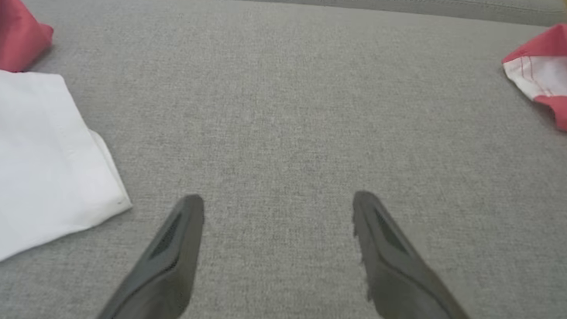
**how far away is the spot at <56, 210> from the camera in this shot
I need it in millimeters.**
Roughly 155 millimeters

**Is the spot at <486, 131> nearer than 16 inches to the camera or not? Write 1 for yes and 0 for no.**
1

